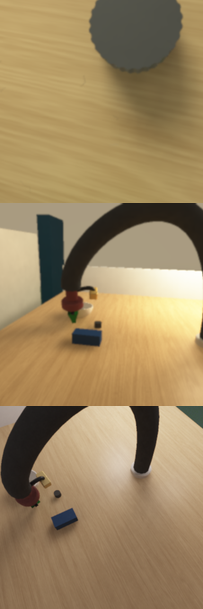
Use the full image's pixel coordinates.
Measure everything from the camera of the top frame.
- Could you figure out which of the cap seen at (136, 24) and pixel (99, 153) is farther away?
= pixel (99, 153)
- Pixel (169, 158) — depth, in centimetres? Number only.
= 11.6
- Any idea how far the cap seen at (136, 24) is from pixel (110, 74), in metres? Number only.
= 0.026
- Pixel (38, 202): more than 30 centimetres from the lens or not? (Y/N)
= N
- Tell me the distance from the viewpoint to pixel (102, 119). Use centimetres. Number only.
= 11.8
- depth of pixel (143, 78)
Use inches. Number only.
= 4.6
